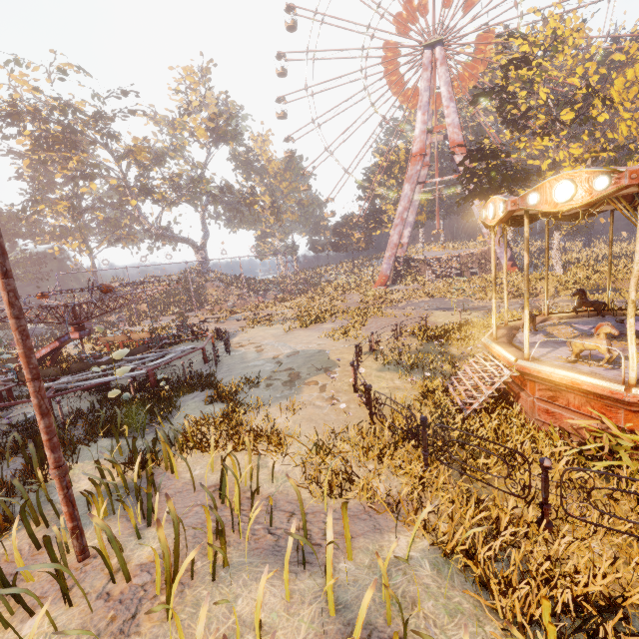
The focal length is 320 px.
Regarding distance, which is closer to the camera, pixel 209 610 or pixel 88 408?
pixel 209 610

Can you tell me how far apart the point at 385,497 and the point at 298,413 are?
3.95 m

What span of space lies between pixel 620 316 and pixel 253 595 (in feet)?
42.4

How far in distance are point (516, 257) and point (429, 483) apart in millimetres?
57780

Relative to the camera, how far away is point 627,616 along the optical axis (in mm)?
3555

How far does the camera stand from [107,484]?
6496mm

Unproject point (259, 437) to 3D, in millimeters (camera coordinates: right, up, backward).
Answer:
(-1490, -2919, -7883)

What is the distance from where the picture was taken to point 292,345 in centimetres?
1684

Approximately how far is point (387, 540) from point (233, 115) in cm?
5796

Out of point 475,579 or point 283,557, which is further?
point 283,557

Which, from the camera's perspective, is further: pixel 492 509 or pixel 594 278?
pixel 594 278

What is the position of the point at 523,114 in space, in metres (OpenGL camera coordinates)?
(16.96, 17.04, -26.53)

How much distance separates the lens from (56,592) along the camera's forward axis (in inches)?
162

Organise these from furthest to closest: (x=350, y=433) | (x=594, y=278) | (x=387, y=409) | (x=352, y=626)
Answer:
(x=594, y=278) → (x=387, y=409) → (x=350, y=433) → (x=352, y=626)

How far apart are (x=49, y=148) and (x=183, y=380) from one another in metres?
35.6

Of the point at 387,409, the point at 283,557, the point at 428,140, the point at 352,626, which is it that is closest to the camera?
the point at 352,626

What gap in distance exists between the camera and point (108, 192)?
2566 inches

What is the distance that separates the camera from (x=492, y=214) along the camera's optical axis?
25.0ft

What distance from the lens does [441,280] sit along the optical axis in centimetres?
3881

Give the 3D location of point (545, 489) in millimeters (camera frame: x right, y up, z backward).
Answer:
(3263, -2456, -4609)

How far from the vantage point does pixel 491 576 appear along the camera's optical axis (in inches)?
160

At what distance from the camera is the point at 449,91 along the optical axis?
3606 centimetres

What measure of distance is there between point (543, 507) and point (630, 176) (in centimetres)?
519
